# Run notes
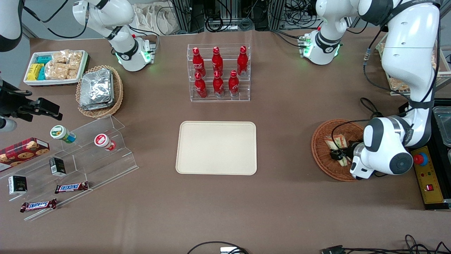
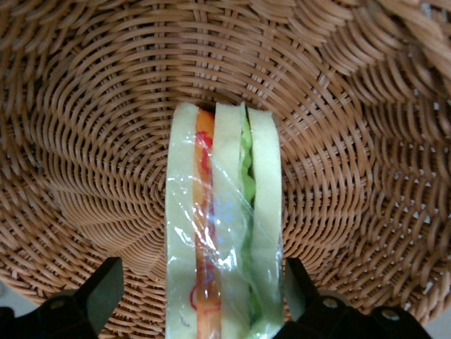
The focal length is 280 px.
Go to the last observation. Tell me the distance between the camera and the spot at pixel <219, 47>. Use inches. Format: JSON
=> {"value_in": 5.3}
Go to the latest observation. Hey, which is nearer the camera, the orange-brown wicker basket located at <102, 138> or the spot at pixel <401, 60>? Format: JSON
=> {"value": "spot at pixel <401, 60>"}
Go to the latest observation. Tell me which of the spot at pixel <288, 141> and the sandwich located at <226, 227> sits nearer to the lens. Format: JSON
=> {"value": "sandwich located at <226, 227>"}
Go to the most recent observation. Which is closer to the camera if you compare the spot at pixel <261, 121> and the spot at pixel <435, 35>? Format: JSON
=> {"value": "spot at pixel <435, 35>"}
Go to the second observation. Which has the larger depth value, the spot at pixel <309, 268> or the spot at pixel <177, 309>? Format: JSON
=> {"value": "spot at pixel <309, 268>"}
